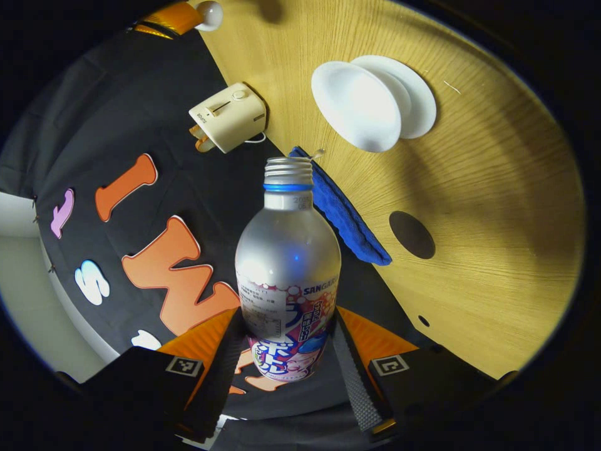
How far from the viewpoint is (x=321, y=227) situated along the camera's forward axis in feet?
0.336

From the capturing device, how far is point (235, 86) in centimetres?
31.7

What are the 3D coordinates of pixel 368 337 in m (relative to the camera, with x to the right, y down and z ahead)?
(0.040, 0.071, 0.093)

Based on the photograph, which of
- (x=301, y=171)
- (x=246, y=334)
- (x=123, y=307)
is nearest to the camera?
(x=301, y=171)

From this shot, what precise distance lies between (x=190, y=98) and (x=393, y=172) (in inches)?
24.56

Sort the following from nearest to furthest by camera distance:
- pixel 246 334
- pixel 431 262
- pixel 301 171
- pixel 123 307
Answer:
pixel 301 171 < pixel 246 334 < pixel 431 262 < pixel 123 307

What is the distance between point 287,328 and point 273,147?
0.553m

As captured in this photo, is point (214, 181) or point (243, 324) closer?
point (243, 324)

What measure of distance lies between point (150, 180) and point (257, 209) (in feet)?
1.236

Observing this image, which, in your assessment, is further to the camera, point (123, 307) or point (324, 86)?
point (123, 307)

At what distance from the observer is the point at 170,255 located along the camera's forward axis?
0.468 m

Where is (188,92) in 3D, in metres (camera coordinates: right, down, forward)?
(-0.334, -0.479, 0.417)

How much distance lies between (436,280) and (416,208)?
161 millimetres

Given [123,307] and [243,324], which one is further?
[123,307]

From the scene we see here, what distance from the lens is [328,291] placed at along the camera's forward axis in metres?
0.102

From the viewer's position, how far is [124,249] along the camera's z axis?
47.6 centimetres

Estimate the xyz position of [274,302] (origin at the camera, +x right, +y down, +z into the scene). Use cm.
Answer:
(-1.2, 4.4, 9.3)

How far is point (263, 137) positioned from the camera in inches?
21.77

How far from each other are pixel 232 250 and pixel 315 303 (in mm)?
429

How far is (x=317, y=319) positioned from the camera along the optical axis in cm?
10.2

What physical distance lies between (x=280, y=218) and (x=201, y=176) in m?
0.539

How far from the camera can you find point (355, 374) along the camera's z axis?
6.3 centimetres

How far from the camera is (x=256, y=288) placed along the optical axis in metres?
0.094
